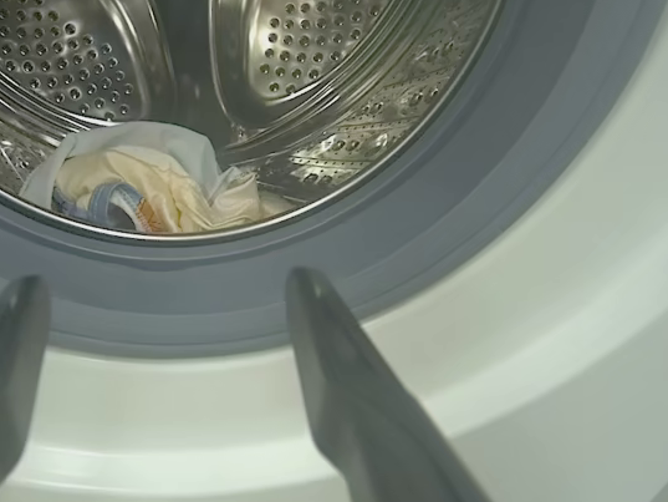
Operator: Along the viewing direction, how far away is point x=389, y=440 (inches)?
Robot: 3.0
Operator: How far from the camera would you say point x=285, y=378 is (inches)?
Robot: 12.0
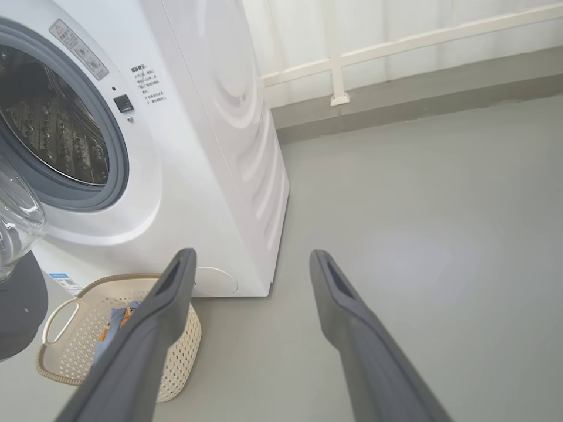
Operator: Along the viewing direction, how far away is the machine at pixel x=198, y=147 (inches)?
Robot: 16.0
Operator: How far from the camera would you say the basket at pixel x=104, y=285 is (inches)?
Robot: 24.2
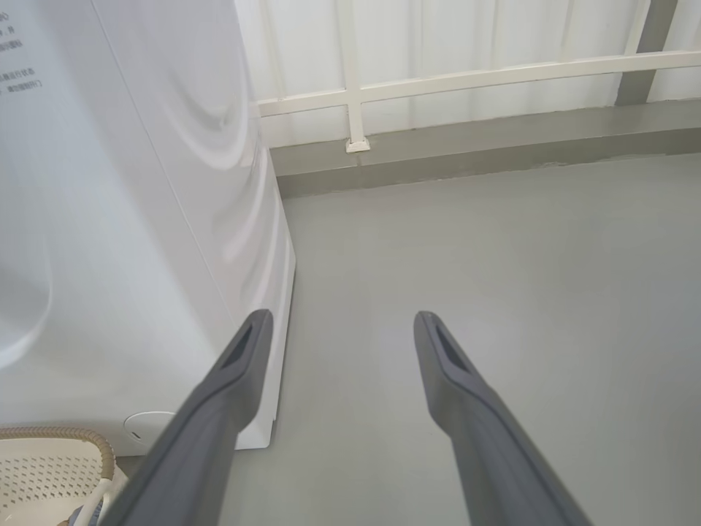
Operator: Along the viewing direction, how far away is point x=530, y=128 (inches)?
Robot: 45.5
Operator: How far from the camera would you say the white railing at pixel x=522, y=74 is (inches)?
Robot: 41.9
